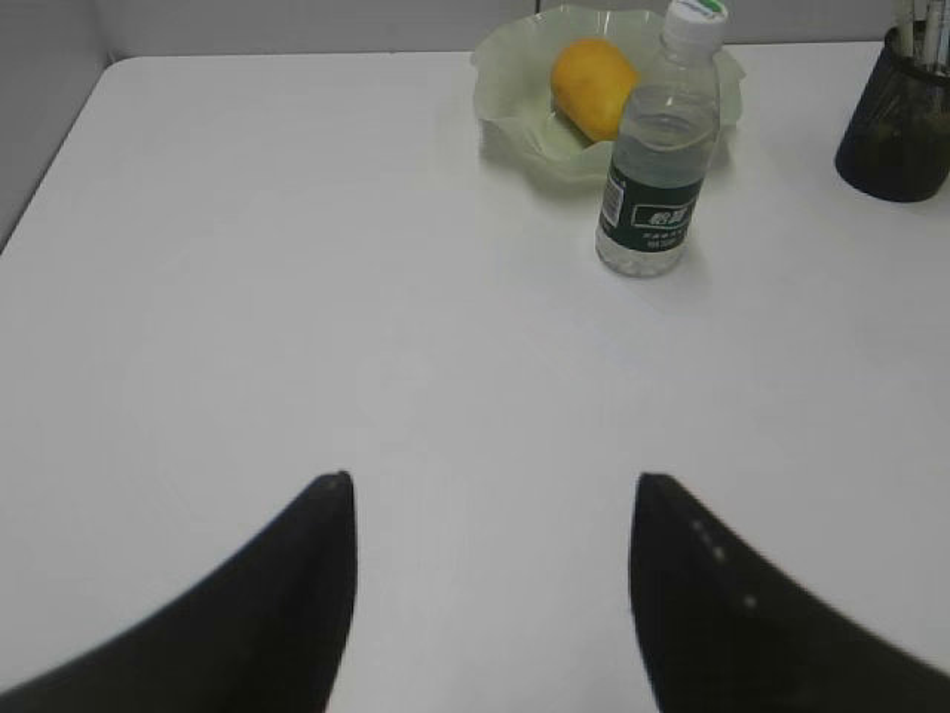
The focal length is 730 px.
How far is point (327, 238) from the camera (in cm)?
50.8
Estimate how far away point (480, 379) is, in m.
0.426
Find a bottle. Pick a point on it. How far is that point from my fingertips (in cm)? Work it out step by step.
Where the fingertips would meet: pixel (491, 547), depth ≈ 12.0 cm
Bottle: pixel (668, 134), depth ≈ 40.8 cm
Ahead = object depth - fingertip depth = 40.8 - 12.0 = 28.8 cm
Right of the fingertips ≈ 10.5 cm
Down from the fingertips ≈ -14.5 cm
Total distance = sqrt(ahead^2 + right^2 + down^2) = sqrt(28.8^2 + 10.5^2 + (-14.5)^2) = 33.9 cm
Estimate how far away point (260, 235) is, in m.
0.508
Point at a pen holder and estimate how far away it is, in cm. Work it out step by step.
Pixel: (892, 156)
Edges: (878, 196), (930, 73)
Size in pixels = sqrt((930 - 878)^2 + (196 - 73)^2) = 134 px
Physical size ≈ 9.2 cm
Depth = focal length * physical size / size in pixels = 730 * 9.2 / 134 = 50.1 cm
